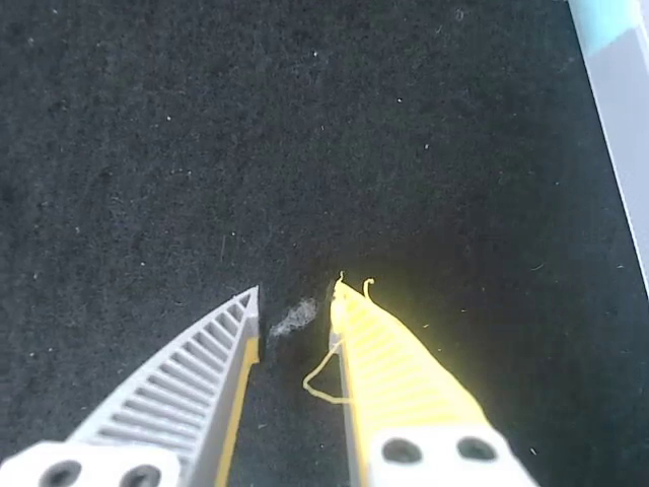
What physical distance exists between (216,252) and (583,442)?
136mm

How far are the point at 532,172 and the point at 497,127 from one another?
1.9cm

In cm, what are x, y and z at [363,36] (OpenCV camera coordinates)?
(1.6, -6.7, 15.4)

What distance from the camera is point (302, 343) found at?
14.9 centimetres

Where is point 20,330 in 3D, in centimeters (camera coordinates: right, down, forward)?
(-9.1, 2.9, 14.3)

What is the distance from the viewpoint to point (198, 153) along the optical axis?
0.148m

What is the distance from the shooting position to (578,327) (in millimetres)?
155

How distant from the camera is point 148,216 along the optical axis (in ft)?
0.481

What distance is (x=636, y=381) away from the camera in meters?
0.157

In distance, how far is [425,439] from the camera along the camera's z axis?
0.242 ft

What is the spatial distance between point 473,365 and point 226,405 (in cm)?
9.1

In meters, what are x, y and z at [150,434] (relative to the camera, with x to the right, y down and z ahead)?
(-0.028, 0.033, 0.078)

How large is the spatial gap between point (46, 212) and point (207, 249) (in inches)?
2.00

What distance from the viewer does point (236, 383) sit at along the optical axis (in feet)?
0.336

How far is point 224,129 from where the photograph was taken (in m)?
0.149

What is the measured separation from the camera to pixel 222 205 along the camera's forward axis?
14.8 centimetres

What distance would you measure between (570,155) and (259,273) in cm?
11.2

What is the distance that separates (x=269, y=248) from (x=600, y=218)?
112 millimetres
